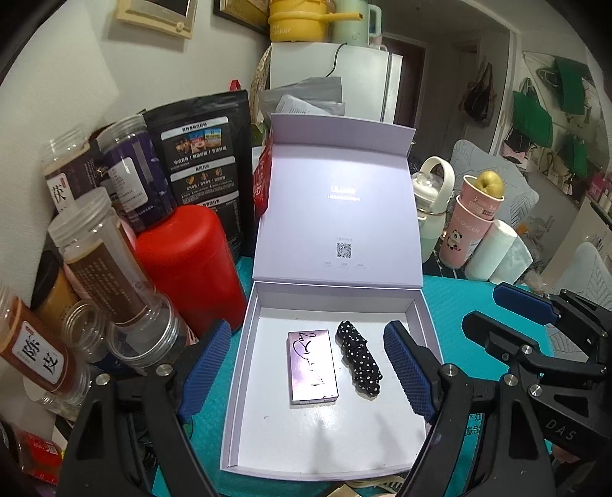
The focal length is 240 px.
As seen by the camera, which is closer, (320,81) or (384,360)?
(384,360)

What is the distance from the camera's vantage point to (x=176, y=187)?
0.250m

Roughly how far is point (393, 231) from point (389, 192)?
0.205 ft

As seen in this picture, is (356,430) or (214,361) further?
(356,430)

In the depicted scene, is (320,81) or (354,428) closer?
(354,428)

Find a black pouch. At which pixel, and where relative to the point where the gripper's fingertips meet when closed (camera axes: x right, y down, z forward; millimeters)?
[202,161], offset (-128, -157, 127)

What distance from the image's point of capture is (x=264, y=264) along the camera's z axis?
0.291 m

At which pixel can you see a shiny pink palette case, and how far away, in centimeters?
[312,367], 24.8 centimeters

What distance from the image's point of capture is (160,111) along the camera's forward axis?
19.7 centimetres

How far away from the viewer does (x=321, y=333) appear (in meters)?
0.280

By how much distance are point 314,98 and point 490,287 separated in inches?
21.20

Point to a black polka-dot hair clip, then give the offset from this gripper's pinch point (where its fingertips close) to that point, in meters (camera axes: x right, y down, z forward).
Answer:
(359, 359), offset (0.064, 0.082, 0.118)

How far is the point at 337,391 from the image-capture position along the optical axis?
0.790 ft

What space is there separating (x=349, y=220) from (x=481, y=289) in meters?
0.296

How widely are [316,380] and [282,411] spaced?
0.054 meters

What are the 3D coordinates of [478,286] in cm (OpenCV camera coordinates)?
(33.0, 5.2, 35.4)

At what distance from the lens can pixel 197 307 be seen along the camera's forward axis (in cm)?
23.0

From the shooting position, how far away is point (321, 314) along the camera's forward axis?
318mm

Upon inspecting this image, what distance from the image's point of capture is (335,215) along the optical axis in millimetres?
310

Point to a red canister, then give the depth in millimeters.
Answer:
[191, 263], 200 millimeters

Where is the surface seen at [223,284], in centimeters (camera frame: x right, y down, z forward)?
(-8.8, 2.8, 24.5)

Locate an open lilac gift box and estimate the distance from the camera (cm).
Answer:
(244, 382), 23.1 cm
